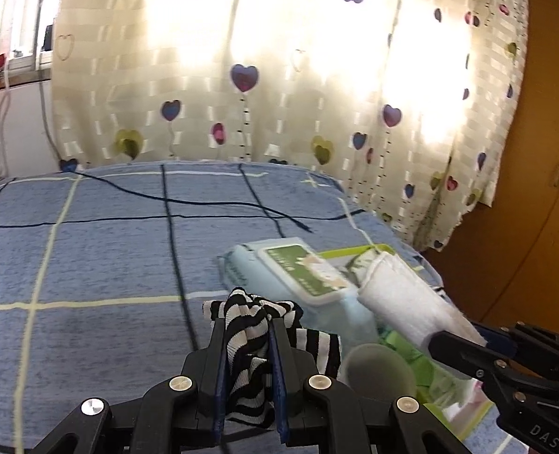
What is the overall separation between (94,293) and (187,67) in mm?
448

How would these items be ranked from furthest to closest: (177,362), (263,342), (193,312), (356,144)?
(356,144), (193,312), (177,362), (263,342)

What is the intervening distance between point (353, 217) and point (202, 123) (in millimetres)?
359

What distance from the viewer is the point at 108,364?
0.634 ft

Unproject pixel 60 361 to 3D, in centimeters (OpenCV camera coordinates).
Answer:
(-18.8, 11.4, 17.5)

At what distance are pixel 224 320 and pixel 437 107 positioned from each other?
0.905m

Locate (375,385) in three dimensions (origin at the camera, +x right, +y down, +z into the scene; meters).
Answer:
(0.081, 0.124, 0.196)

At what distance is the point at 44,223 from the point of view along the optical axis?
1.034ft

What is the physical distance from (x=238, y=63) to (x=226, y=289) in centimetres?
49.3

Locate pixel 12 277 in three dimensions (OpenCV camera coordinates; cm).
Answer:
(-30.5, 5.1, 22.1)

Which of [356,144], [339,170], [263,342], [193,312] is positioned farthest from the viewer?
[339,170]

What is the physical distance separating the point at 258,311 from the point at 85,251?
0.291 metres

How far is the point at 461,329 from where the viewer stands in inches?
5.63

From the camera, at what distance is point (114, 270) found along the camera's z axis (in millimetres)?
286

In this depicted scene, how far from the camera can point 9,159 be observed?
431 millimetres

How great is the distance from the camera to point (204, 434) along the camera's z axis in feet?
0.193

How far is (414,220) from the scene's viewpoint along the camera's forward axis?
96.4 centimetres

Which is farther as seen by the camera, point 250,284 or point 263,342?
point 250,284

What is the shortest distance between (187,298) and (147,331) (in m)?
0.061

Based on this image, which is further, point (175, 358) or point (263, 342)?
point (175, 358)

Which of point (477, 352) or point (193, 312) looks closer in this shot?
point (477, 352)

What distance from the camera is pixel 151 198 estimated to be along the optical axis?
0.441 meters

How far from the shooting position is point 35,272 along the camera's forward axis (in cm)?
24.2
